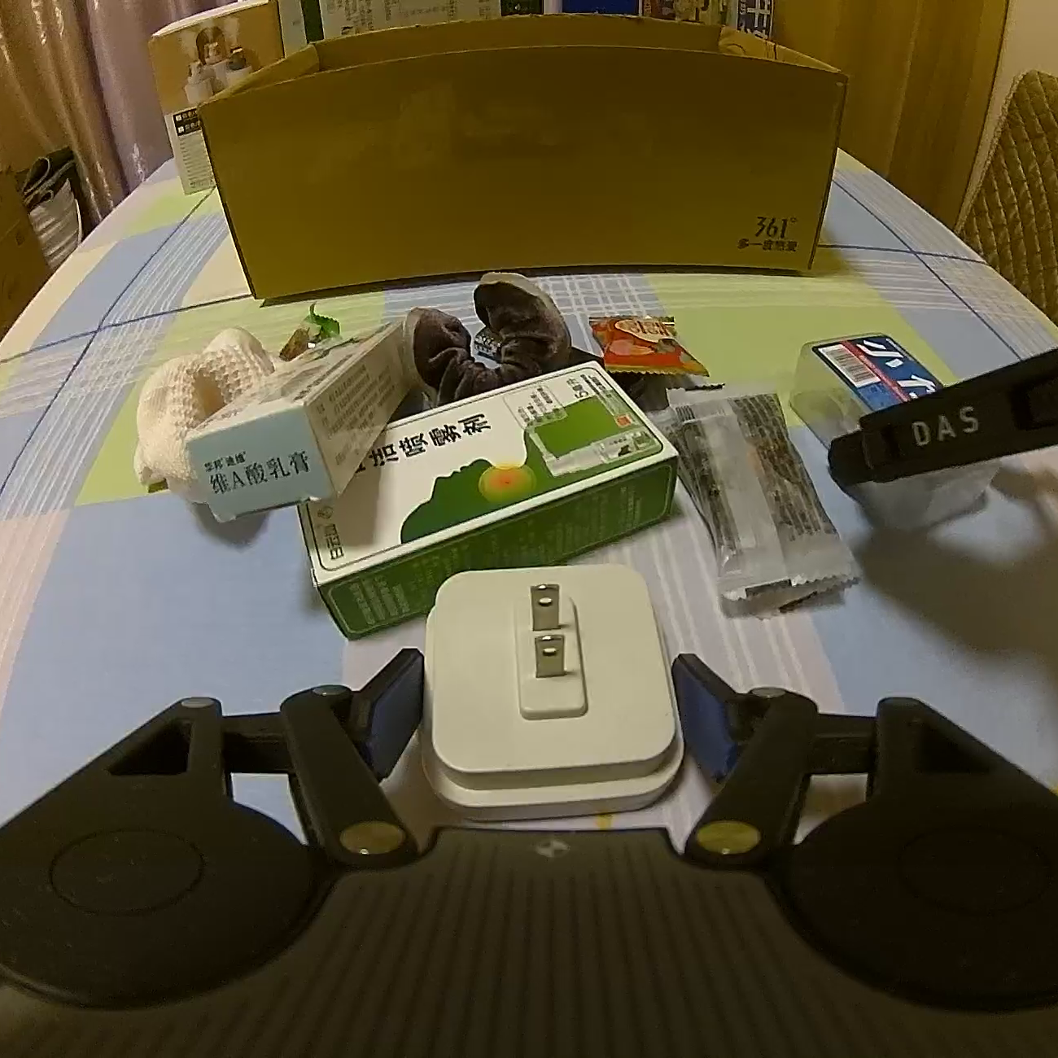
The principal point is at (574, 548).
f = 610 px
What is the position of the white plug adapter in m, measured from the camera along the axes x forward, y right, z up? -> [0.127, 0.000, -0.041]
